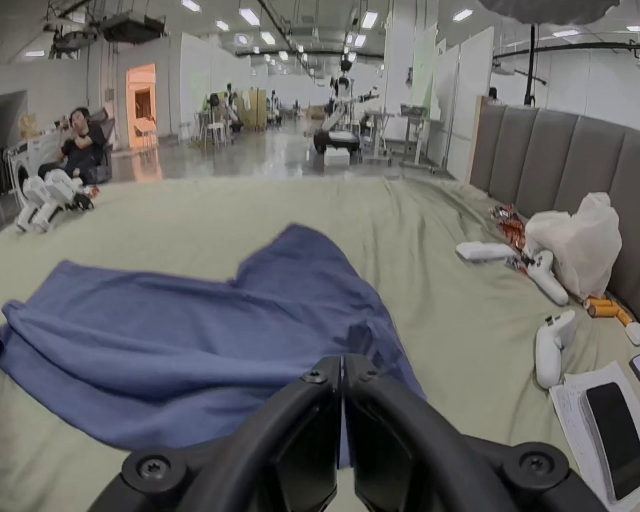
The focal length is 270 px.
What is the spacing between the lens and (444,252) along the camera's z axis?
0.49m

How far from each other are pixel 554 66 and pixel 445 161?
17.303ft

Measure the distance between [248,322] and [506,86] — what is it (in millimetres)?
8572

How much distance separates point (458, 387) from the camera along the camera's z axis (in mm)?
246

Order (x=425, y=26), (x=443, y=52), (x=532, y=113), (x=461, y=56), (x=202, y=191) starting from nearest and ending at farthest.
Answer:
1. (x=532, y=113)
2. (x=202, y=191)
3. (x=461, y=56)
4. (x=443, y=52)
5. (x=425, y=26)

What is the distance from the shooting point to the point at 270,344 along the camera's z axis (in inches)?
12.01

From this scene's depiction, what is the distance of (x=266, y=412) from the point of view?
6.7 cm

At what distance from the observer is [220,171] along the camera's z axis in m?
3.26

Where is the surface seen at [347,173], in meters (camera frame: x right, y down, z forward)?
(0.309, -0.962, 3.008)

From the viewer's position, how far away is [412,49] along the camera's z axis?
167.56 inches

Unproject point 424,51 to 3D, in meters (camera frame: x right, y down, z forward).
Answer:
(1.491, -3.073, 2.998)

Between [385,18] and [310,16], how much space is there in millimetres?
1990

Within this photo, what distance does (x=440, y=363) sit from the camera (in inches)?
10.90

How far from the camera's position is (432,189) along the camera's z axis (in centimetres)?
83.8

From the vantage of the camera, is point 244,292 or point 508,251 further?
point 508,251

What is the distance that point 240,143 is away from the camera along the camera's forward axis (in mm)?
4931

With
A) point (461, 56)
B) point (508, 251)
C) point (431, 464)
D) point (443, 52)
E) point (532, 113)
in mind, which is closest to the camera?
point (431, 464)

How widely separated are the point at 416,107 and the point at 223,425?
3.90 m

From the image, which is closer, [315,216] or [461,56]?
[315,216]

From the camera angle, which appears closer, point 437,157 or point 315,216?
point 315,216

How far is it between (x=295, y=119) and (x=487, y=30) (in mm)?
5021

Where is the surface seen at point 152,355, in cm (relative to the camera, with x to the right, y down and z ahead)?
(-20.4, 12.0, 27.0)

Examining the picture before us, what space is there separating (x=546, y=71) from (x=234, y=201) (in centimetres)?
813.8
